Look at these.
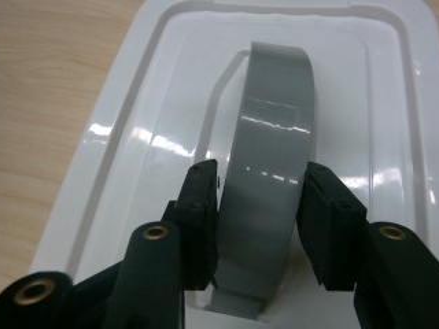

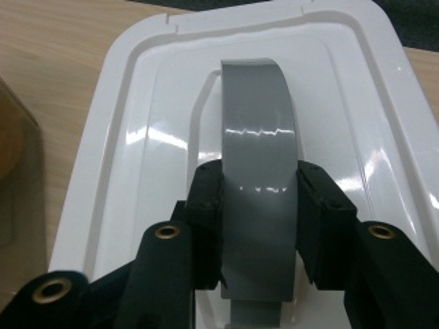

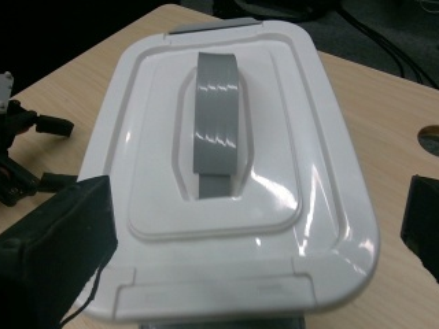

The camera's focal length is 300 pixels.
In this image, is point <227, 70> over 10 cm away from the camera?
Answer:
yes
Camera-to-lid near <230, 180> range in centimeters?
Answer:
16.9 cm
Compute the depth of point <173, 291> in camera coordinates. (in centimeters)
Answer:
14.3 cm
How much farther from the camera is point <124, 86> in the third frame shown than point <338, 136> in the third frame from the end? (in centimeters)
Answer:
9.7 cm
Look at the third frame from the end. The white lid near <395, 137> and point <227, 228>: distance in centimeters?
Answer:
10.1 cm
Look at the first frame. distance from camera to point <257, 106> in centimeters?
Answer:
9.2 cm
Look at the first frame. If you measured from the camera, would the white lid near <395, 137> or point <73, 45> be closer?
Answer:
the white lid near <395, 137>
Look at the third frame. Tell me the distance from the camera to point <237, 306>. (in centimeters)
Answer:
13.4 cm
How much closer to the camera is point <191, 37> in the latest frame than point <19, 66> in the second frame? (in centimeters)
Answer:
5.5 cm
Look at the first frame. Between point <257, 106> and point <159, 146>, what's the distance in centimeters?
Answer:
7.5 cm
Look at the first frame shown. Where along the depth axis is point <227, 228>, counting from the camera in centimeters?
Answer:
8.8 cm
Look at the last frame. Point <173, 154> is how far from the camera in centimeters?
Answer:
19.2 cm
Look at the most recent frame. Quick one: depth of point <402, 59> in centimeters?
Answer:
135.9 cm
